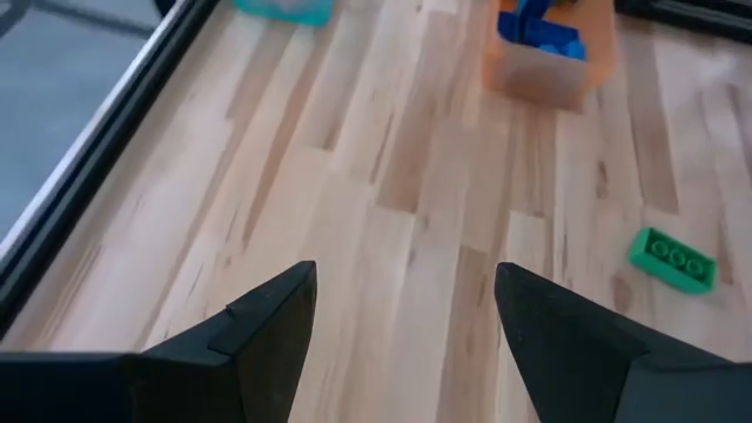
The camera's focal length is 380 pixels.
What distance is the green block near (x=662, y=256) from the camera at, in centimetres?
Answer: It's about 33.9 cm away.
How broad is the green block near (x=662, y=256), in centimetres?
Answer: roughly 3.9 cm
